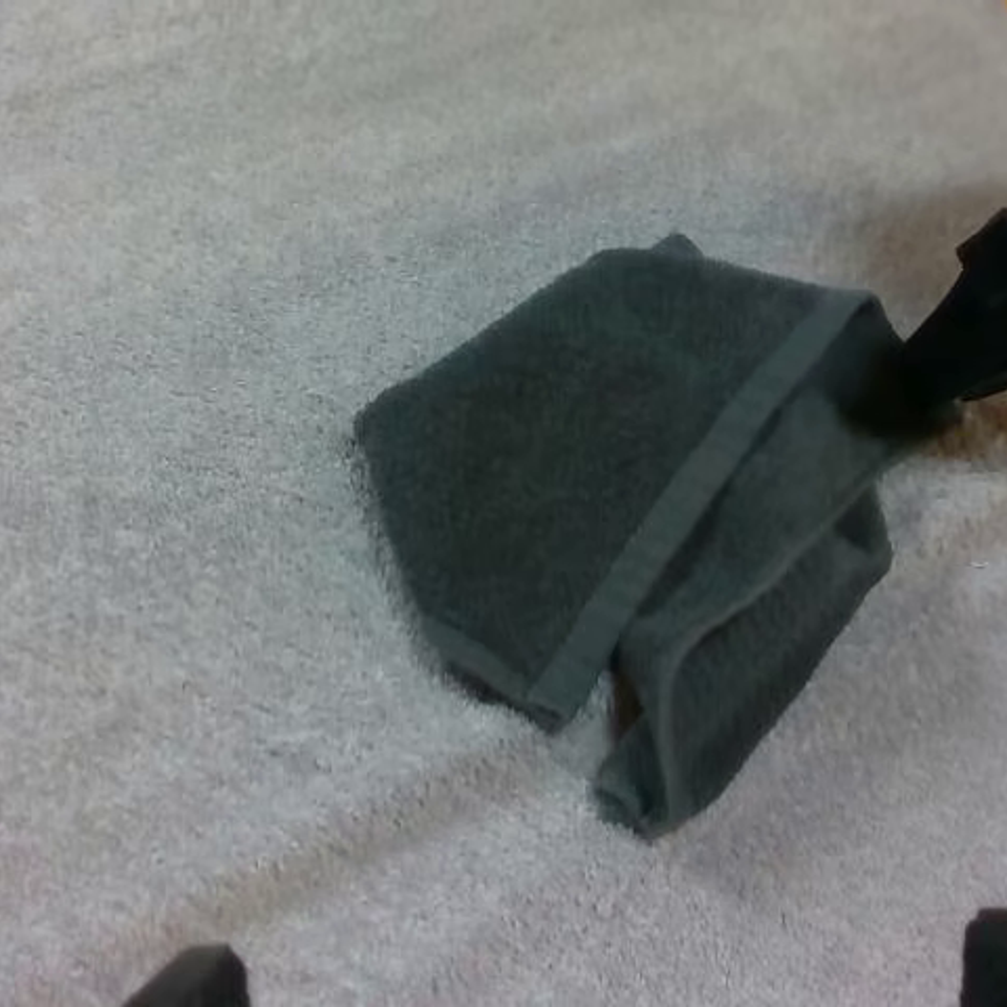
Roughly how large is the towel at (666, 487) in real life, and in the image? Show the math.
Real span ≈ 15.1 cm
Opposite edges: (491, 326), (832, 640)
Span in pixels = √((832 − 491)² + (640 − 326)²) = 464 px
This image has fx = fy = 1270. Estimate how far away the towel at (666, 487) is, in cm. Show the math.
Depth = focal length × real span / span in pixels = 1270 × 15.1 / 464 = 41.3 cm
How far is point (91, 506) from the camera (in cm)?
38.6
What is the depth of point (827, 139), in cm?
52.6
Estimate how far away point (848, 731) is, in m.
0.395
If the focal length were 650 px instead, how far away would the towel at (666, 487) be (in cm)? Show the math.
Depth = focal length × real span / span in pixels = 650 × 15.1 / 464 = 21.2 cm
